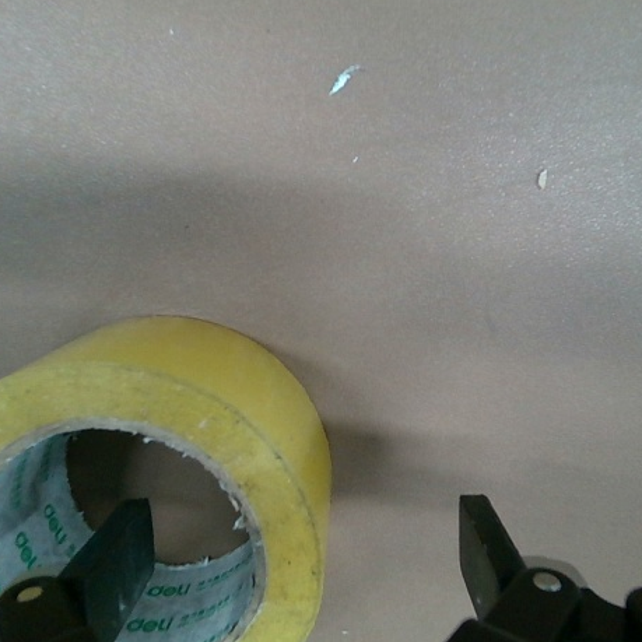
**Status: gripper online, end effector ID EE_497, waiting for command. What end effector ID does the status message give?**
The end effector ID is EE_497.

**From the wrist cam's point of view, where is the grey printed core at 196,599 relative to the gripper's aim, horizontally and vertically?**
Left: 3.6cm, then down: 3.3cm

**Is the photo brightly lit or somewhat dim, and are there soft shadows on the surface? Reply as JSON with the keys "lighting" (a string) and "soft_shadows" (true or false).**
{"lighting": "somewhat dim", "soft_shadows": true}

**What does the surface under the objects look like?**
A plain, smooth greyish-brown surface

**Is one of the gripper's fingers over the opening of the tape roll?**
Yes, the left one.

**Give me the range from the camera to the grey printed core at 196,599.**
17.2cm

